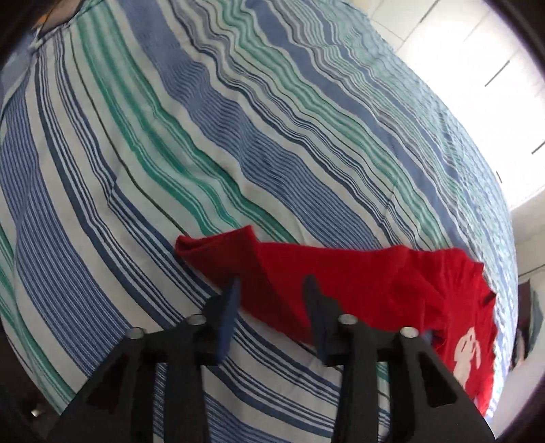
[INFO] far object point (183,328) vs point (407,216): point (407,216)
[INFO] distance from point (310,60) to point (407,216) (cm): 26
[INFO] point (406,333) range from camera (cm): 6
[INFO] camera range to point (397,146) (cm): 24
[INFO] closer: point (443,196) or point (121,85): point (121,85)
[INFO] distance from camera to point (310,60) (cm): 24
